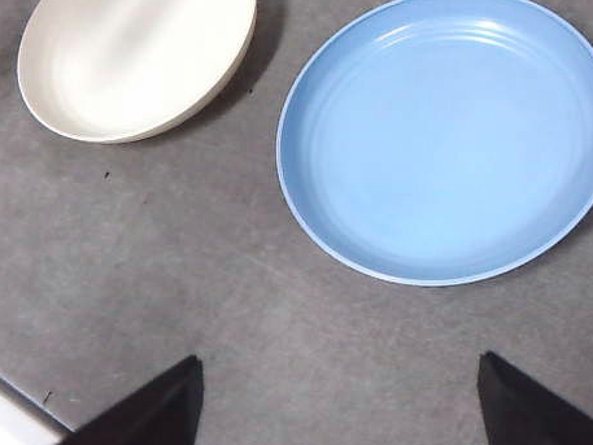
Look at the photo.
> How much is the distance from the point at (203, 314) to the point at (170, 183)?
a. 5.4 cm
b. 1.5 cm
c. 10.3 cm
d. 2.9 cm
c. 10.3 cm
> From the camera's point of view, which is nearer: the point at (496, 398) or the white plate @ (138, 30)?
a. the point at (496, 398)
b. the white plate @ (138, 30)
a. the point at (496, 398)
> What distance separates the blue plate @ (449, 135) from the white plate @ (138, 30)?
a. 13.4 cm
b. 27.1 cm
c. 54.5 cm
b. 27.1 cm
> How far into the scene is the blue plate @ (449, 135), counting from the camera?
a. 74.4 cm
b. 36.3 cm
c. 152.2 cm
b. 36.3 cm
